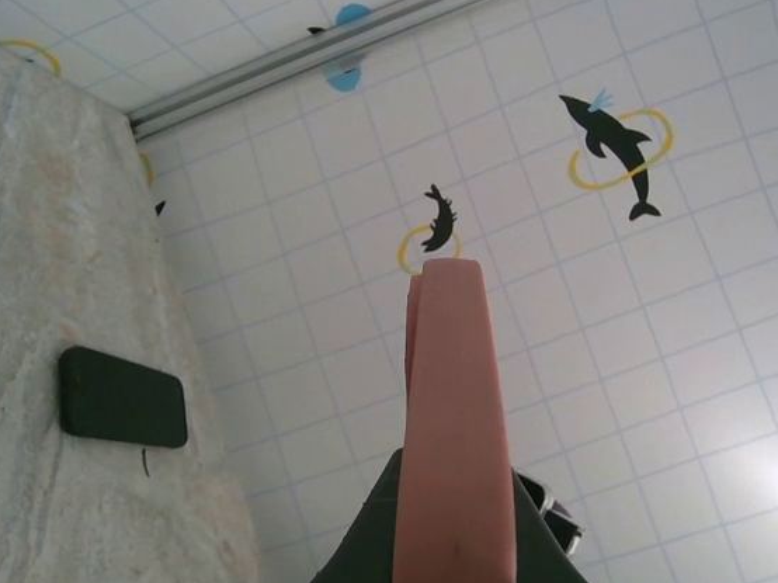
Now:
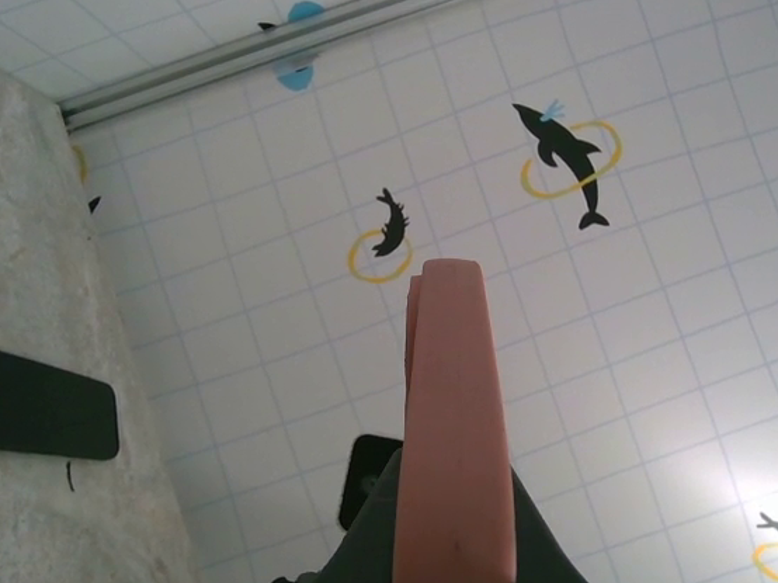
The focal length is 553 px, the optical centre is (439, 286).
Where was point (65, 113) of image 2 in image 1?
[133, 123]
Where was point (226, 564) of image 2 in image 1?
[287, 548]
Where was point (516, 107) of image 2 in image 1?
[562, 98]
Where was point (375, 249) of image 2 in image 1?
[424, 244]
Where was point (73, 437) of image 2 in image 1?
[147, 426]
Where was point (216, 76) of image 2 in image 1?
[269, 81]
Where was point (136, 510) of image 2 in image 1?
[204, 495]
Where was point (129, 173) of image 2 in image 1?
[191, 177]
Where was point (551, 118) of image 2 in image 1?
[599, 108]
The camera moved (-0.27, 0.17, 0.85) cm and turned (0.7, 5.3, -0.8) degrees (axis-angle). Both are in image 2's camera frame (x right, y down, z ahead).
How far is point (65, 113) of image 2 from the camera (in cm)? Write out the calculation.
In image 1: (133, 123)
Lens distortion: small
With the camera's turn undone = (133, 123) rotated by (-0.7, -5.3, 0.8) degrees = (66, 116)
Disparity in y = 116 − 113 = 3 px, too small to triangulate
Depth by eye ≈ 66.5 cm
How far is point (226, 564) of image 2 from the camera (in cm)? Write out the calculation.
In image 1: (287, 548)
Lens distortion: small
With the camera's turn undone = (287, 548) rotated by (-0.7, -5.3, 0.8) degrees = (225, 562)
Disparity in y = 562 − 564 = -2 px, too small to triangulate
Depth by eye ≈ 66.6 cm
